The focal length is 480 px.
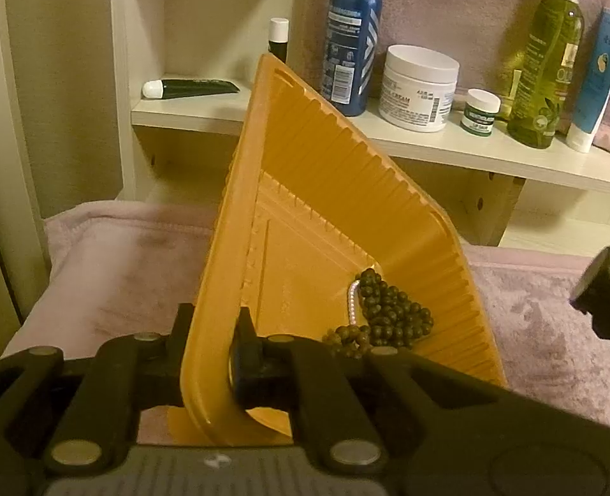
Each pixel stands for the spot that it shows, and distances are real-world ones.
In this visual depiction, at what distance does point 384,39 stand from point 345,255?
18.8cm

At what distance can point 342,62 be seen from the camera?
35.6 centimetres

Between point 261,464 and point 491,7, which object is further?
point 491,7

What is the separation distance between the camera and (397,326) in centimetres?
31.8

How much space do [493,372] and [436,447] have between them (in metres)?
0.234

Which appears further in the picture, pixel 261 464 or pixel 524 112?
pixel 524 112

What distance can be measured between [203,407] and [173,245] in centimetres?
29.6

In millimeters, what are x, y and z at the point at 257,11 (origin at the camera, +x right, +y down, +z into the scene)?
(-36, -210, 385)

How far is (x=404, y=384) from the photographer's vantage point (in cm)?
8.4

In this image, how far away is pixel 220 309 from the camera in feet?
0.405

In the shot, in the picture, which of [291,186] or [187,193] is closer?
[291,186]

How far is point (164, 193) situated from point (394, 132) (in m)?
0.216

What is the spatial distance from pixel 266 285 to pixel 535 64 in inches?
11.89

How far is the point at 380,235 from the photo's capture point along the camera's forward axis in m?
0.385

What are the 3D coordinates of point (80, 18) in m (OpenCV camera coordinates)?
(-0.214, -0.225, 0.388)

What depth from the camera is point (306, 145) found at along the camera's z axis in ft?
1.088

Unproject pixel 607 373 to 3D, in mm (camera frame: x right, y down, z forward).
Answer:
(254, 107, 325)

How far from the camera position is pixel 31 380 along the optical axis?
73 millimetres

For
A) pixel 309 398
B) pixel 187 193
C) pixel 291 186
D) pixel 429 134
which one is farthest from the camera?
pixel 187 193

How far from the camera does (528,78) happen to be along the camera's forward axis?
369 millimetres

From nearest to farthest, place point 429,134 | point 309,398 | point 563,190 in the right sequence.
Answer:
1. point 309,398
2. point 429,134
3. point 563,190

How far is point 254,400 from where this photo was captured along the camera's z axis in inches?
4.05

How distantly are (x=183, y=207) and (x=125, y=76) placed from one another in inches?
4.94
